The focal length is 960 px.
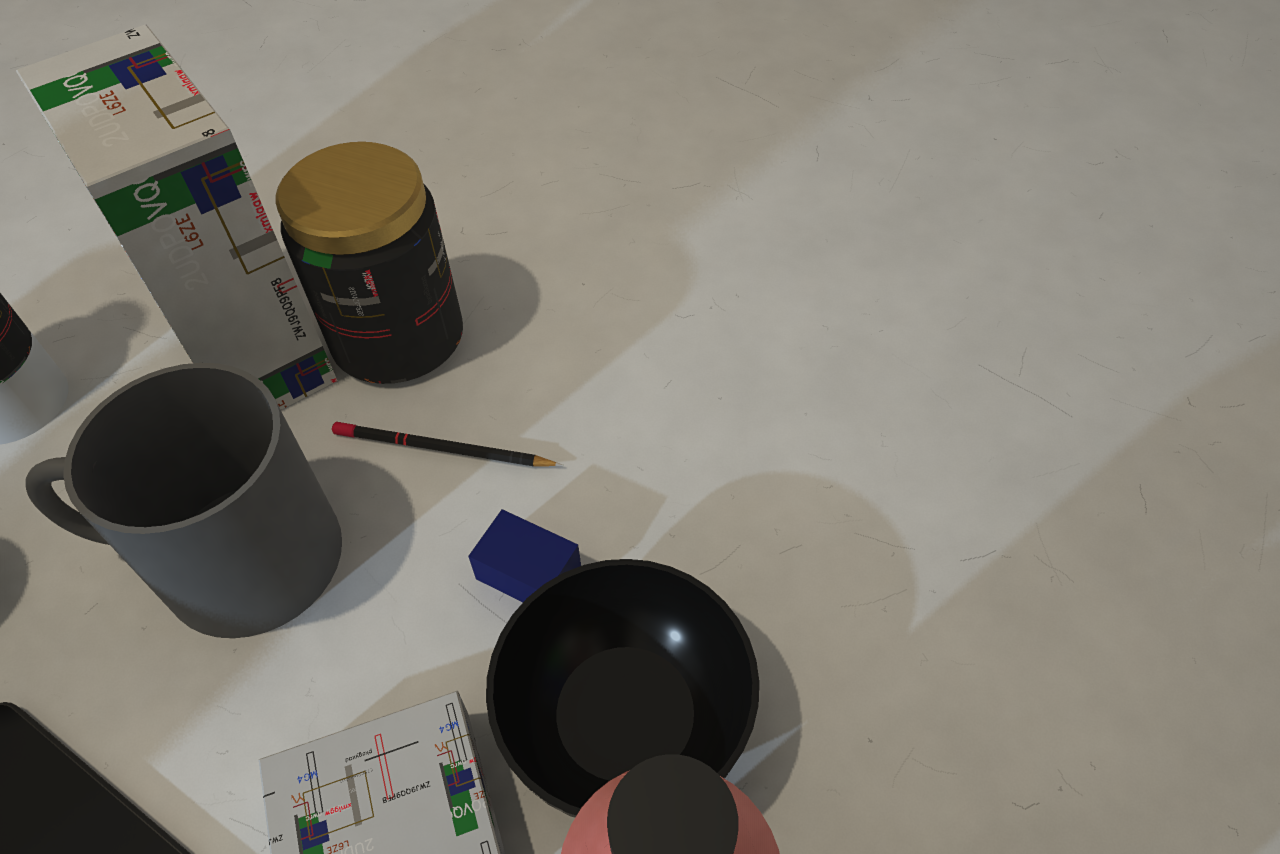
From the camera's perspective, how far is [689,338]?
56.9 centimetres

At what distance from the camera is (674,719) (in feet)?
1.409

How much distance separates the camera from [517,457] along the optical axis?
1.681ft

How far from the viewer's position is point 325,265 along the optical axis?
47.4cm

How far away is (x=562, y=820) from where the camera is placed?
0.409 metres

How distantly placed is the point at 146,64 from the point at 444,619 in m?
0.294

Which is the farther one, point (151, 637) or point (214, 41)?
point (214, 41)

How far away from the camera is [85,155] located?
405mm

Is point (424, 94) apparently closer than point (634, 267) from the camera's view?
No

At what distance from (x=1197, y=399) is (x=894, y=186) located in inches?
9.10

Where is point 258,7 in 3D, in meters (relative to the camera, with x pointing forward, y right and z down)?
(0.794, -0.315, -0.347)

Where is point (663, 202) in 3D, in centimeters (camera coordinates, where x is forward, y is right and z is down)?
(64.2, 1.6, -15.0)

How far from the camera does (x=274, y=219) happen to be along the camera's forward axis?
63.8cm

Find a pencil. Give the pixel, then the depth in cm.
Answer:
[440, 445], 51.8 cm

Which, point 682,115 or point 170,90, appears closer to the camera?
point 170,90

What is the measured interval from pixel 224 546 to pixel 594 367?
23.0 cm

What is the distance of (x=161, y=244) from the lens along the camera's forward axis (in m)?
0.431

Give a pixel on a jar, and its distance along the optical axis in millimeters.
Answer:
(371, 260), 474 millimeters

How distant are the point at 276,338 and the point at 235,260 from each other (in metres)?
0.057
